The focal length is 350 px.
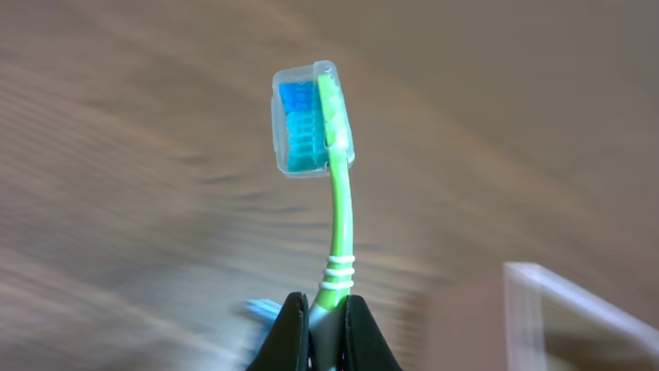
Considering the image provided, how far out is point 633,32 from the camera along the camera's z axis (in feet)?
1.166

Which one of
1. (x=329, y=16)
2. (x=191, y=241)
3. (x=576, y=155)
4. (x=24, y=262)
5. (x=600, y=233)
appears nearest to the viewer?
(x=24, y=262)

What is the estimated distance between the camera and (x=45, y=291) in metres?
0.200

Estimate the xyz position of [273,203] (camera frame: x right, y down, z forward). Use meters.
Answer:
(-0.048, 0.016, 0.298)

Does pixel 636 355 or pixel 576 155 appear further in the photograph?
pixel 576 155

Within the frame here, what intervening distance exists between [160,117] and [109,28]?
0.331 feet

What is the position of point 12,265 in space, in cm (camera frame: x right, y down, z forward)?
(-18.3, 4.6, 19.9)

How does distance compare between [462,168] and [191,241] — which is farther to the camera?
[462,168]

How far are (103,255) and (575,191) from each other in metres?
0.620

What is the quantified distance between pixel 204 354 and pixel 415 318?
0.179 metres

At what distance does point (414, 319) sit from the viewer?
0.307 metres

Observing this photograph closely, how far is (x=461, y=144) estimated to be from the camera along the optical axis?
1.561 feet

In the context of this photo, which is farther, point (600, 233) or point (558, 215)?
point (600, 233)

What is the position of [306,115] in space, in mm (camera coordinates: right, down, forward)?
(-6, -19, 98)

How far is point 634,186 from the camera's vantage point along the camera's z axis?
50.3 cm

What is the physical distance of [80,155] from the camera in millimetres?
245

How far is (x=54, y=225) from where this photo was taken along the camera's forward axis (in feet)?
0.714

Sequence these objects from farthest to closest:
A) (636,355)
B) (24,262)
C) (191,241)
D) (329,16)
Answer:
(329,16), (636,355), (191,241), (24,262)

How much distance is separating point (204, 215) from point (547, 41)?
15.77 inches

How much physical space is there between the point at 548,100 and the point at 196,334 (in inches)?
18.38

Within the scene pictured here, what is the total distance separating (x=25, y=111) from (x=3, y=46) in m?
0.059

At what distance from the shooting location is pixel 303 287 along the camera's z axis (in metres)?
0.274

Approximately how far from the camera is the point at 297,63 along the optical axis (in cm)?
39.8
